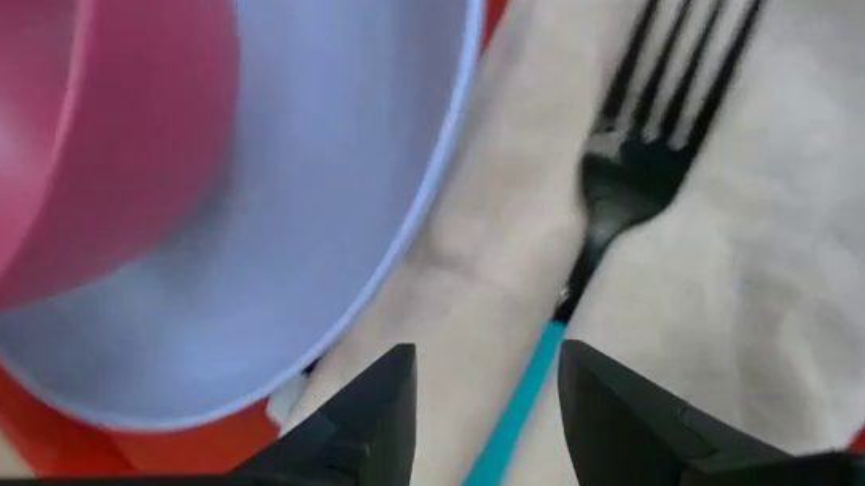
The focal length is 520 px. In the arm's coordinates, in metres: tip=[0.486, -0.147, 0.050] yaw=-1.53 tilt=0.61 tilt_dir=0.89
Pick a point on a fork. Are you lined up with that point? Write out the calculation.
Fork: at (642, 129)
Spot straight below the gripper: (529, 347)
Gap right in the picture: about 0.028 m
Gap up in the picture: about 0.055 m
Picture right, in the arm's axes = (cos(yaw), sin(yaw)) = (cos(-1.53), sin(-1.53)) = (0.041, -0.999)
Picture up, in the arm's axes = (-sin(yaw), cos(yaw)) = (0.999, 0.041)
Move = gap right * picture right + gap up * picture up = 0.028 * (0.041, -0.999) + 0.055 * (0.999, 0.041) = (0.056, -0.026) m
Target = tip + move = (0.486, -0.147) + (0.056, -0.026) = (0.542, -0.173) m
Length of the move = sqrt(0.056^2 + (-0.026)^2) = 0.062 m
Lined up (within 0.02 m)? 0.062 >= 0.02, so no
